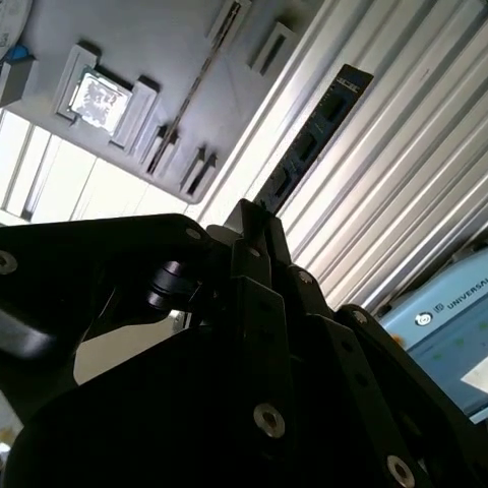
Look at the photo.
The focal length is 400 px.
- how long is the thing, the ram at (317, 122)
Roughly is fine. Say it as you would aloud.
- Six centimetres.
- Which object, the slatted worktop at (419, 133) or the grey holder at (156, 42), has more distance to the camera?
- The slatted worktop.
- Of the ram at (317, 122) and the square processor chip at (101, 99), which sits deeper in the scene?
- The square processor chip.
